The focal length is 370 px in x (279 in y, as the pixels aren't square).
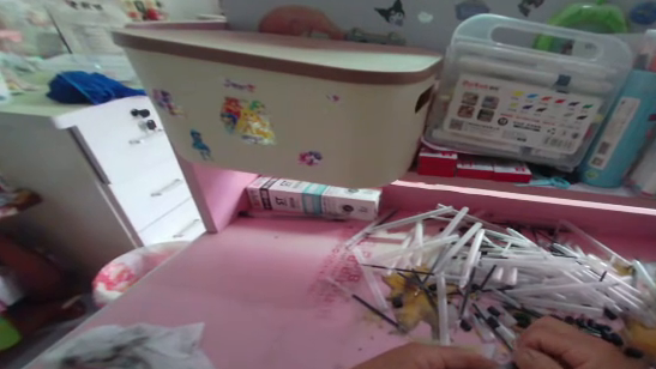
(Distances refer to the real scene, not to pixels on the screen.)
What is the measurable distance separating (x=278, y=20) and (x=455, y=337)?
469mm

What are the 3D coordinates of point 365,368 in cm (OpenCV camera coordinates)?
(2.4, 15.7, 23.4)

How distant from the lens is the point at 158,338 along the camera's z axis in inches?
13.93

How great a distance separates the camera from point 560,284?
1.135 feet

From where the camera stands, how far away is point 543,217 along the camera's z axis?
0.474 m

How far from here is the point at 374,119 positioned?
0.291m

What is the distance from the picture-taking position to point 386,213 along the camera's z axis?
54.7 cm

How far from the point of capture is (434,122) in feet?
1.208

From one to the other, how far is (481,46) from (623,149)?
0.190 metres

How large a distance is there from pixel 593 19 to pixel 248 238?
49.9cm

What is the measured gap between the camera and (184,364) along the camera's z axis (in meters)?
0.325

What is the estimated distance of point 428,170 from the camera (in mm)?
360

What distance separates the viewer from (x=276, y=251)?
1.577 feet

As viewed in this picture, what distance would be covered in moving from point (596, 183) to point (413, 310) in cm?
25.9

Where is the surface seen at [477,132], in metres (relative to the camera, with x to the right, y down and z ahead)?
(0.147, -0.070, 0.348)

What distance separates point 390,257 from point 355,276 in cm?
5.1

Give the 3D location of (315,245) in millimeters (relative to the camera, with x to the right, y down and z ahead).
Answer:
(-12, 102, 484)

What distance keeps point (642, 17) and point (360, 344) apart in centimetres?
48.5

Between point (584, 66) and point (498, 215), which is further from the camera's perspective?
point (498, 215)
